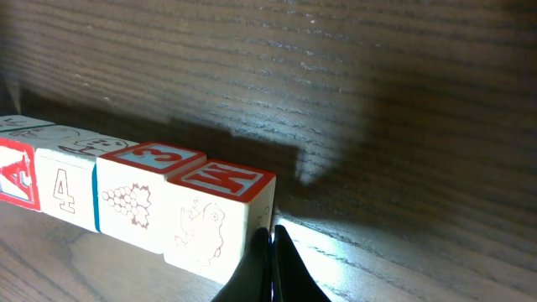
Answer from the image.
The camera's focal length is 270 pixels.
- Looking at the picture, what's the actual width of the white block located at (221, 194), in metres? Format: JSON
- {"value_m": 0.029}
